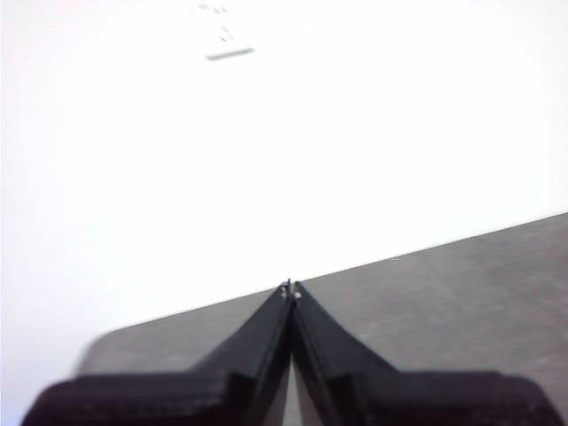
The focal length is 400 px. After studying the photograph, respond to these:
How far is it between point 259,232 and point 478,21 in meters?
0.566

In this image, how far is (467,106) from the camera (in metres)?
0.790

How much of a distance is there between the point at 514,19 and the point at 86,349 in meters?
1.043

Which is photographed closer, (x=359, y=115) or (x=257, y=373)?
(x=257, y=373)

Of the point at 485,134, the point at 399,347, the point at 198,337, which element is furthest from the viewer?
the point at 485,134

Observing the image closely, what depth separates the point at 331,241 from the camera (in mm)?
844

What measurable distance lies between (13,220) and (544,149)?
1.047 m

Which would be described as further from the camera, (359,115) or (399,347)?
(359,115)

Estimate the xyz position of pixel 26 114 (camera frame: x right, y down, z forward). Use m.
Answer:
(-0.439, -0.166, 0.672)

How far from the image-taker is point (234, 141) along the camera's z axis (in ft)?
2.432

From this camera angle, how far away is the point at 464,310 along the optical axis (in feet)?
2.196

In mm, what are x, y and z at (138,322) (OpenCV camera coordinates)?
(-315, 225, 835)

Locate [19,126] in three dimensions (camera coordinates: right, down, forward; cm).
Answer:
(-45.4, -14.6, 67.7)

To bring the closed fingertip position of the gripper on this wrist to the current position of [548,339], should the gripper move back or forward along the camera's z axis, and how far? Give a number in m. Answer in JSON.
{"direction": "forward", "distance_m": 0.441}

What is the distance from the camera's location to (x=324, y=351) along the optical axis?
8.7 centimetres

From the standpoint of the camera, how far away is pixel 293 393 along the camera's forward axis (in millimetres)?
578

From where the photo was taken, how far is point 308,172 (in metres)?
0.785

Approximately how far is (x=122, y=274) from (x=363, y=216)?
497 millimetres

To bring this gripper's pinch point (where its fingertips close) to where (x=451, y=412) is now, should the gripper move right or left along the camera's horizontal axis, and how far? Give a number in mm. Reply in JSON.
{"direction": "right", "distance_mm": 21}

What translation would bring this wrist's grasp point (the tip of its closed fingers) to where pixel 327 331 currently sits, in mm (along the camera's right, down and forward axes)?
(9, 1, -37)

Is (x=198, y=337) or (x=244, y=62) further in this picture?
(x=198, y=337)

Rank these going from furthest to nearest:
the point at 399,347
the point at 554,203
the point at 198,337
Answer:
the point at 554,203
the point at 198,337
the point at 399,347

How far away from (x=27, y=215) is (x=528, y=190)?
100.0 centimetres

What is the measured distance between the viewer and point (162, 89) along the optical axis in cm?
69.2

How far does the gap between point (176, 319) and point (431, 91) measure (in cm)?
67.7

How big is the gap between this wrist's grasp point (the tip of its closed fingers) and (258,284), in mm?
731

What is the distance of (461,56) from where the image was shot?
755mm
